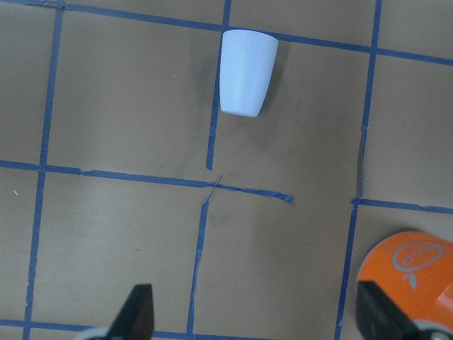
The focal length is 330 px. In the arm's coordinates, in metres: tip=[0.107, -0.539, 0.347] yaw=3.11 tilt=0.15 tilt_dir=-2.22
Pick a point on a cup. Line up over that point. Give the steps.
Cup: at (249, 51)
Where the gripper would land: (218, 213)
Offset right in the image ≈ 0.041 m
Offset up in the image ≈ 0.220 m
Image right, in the arm's axes = (cos(yaw), sin(yaw)) = (cos(3.11), sin(3.11)) = (-1.000, 0.032)
Image up, in the arm's axes = (-sin(yaw), cos(yaw)) = (-0.032, -1.000)
Move = offset right · image right + offset up · image up = 0.041 · (-1.000, 0.032) + 0.220 · (-0.032, -1.000) = (-0.048, -0.219) m
Goal = tip + move = (0.107, -0.539) + (-0.048, -0.219) = (0.059, -0.758) m
Distance to move = √((-0.048)² + (-0.219)²) = 0.224 m
Lined up to begin with (within 0.02 m)? 0.224 ≥ 0.02, so no
